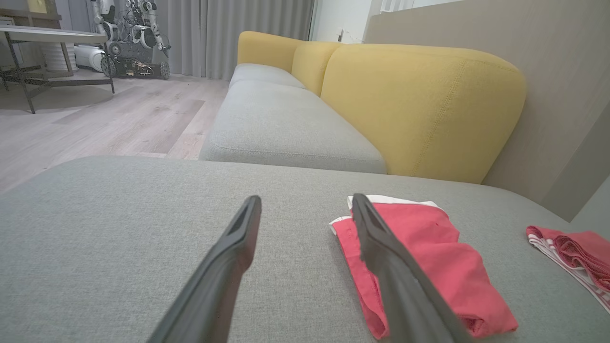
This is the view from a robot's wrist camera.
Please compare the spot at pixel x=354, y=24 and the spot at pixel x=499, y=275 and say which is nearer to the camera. The spot at pixel x=499, y=275
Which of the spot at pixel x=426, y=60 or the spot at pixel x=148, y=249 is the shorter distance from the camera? The spot at pixel x=148, y=249
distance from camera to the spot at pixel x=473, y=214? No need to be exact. 0.41 metres
